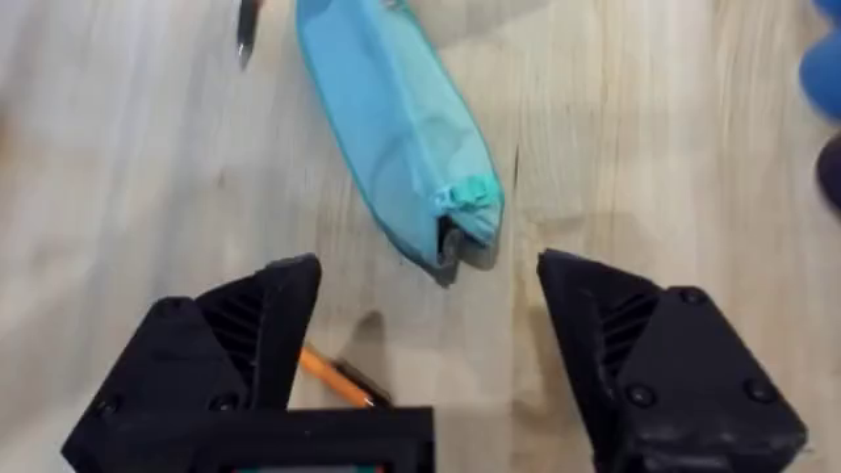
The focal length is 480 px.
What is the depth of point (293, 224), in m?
0.338
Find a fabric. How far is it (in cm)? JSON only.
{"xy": [410, 138], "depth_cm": 25.2}
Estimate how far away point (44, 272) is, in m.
0.346
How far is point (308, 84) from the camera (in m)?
0.359
